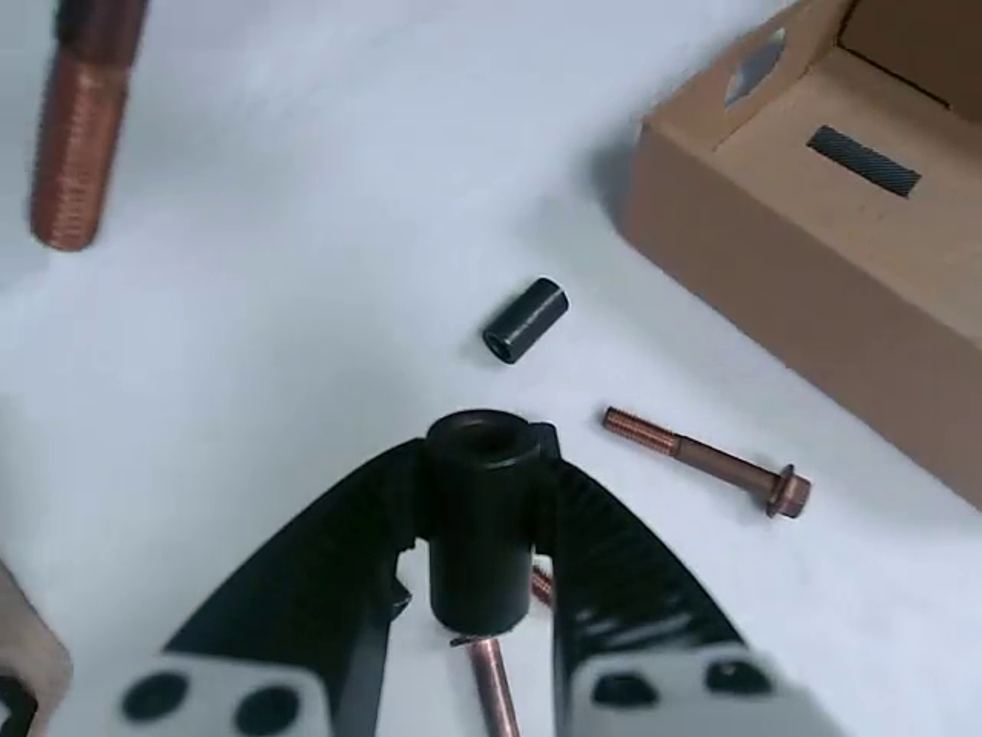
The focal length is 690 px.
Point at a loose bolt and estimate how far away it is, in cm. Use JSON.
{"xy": [706, 462], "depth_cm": 24.7}
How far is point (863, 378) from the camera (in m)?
0.255
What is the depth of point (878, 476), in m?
0.257
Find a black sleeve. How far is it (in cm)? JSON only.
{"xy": [484, 515], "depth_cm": 12.4}
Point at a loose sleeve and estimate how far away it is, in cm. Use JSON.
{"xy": [525, 321], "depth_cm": 26.5}
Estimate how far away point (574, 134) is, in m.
0.334
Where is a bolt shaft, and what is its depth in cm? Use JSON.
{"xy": [494, 693], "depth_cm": 20.6}
